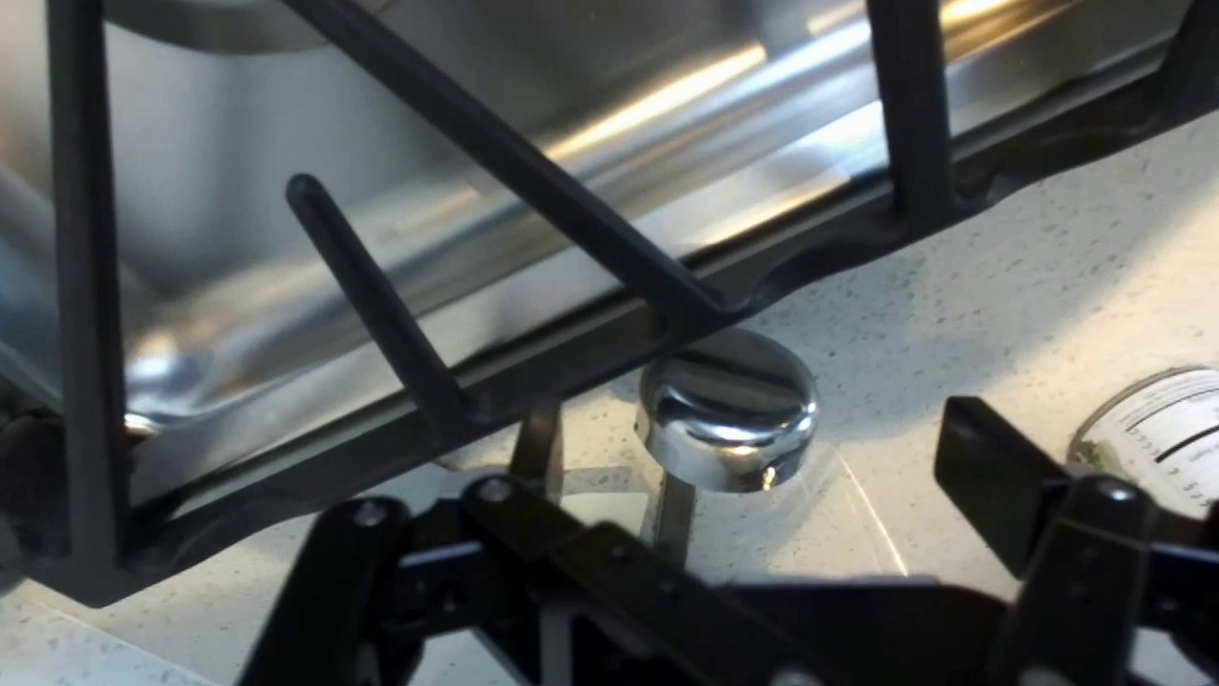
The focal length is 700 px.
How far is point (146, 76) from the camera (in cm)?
16.7
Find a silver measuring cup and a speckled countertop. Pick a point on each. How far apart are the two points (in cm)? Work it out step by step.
Silver measuring cup: pixel (729, 411), depth ~ 20.6 cm
Speckled countertop: pixel (971, 314), depth ~ 25.8 cm
Offset in the image plane ~ 10.3 cm
Depth offset = 25.8 - 20.6 = 5.2 cm
Distance = sqrt(offset in the image plane**2 + depth offset**2) = sqrt(10.3**2 + 5.2**2) = 11.5 cm
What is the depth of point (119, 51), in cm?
16.2
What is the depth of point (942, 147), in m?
0.160
